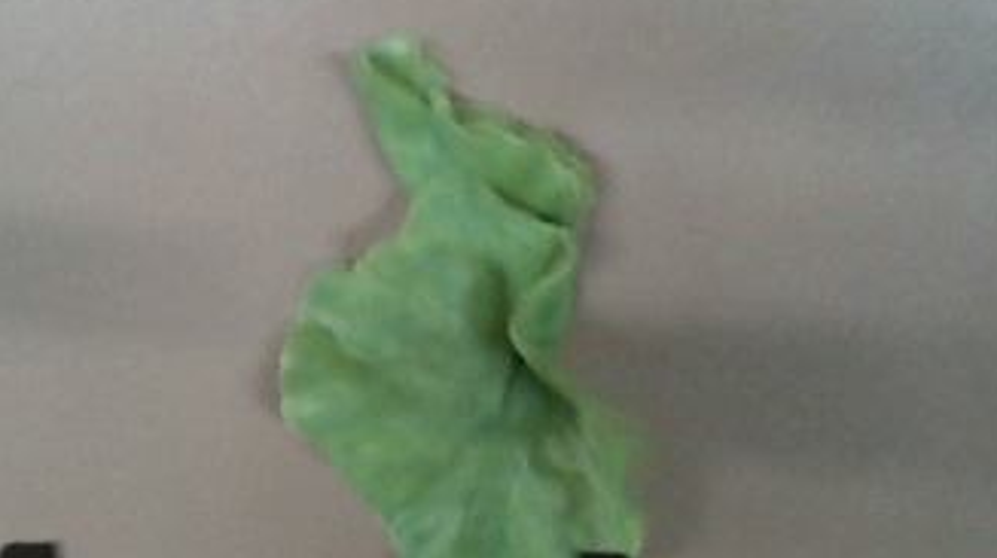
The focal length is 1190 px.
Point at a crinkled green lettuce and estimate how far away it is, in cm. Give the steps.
Position in the image: (425, 379)
Opposite edges: (285, 349), (571, 302)
Apparent size = √((571 − 285)² + (349 − 302)²) = 290 px
Physical size ≈ 7.4 cm
Distance from the camera = focal length × physical size / apparent size = 1190 × 7.4 / 290 = 30.4 cm
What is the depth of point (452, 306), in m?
0.29
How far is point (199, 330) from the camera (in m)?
0.31
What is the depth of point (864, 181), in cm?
29.5
